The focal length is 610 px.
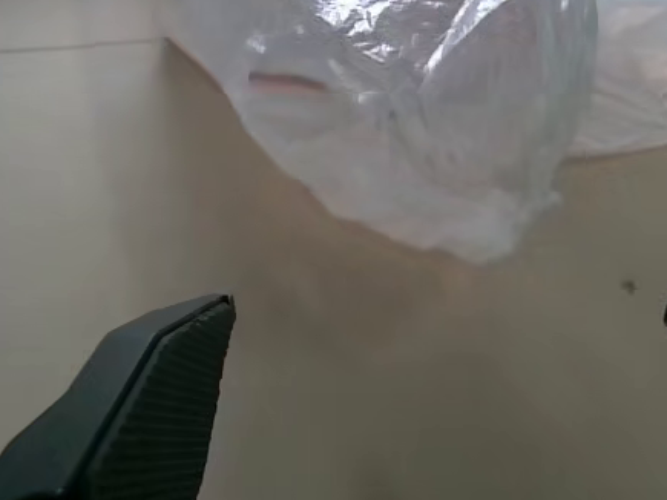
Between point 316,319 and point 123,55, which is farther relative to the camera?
point 123,55

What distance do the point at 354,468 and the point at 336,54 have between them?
9.7cm

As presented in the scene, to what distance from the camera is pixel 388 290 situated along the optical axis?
169mm

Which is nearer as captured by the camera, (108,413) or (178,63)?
(108,413)

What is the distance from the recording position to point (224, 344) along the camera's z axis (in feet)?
0.318

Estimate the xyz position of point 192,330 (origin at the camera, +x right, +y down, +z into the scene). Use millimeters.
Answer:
(-19, 11, 84)

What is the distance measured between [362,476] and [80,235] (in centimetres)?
9.5

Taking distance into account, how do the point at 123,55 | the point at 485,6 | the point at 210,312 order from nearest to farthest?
the point at 210,312, the point at 485,6, the point at 123,55

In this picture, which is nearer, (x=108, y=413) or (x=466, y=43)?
(x=108, y=413)

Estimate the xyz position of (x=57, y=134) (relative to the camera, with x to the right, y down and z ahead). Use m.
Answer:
(-0.083, -0.035, 0.190)

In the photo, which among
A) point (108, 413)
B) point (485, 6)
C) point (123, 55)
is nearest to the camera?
point (108, 413)

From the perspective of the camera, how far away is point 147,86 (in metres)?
0.219

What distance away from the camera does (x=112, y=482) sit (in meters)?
0.062

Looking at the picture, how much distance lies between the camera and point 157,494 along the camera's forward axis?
0.232 feet

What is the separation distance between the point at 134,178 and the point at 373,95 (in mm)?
77

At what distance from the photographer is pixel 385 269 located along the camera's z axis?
174 millimetres

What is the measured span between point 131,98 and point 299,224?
79mm

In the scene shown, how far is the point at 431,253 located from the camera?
180mm

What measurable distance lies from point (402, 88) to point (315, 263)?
53 millimetres

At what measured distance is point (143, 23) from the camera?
0.251 metres

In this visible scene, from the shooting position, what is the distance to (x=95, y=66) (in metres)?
0.222

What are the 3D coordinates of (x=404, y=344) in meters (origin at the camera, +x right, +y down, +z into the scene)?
(0.018, 0.025, 0.156)

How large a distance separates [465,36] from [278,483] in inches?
4.28
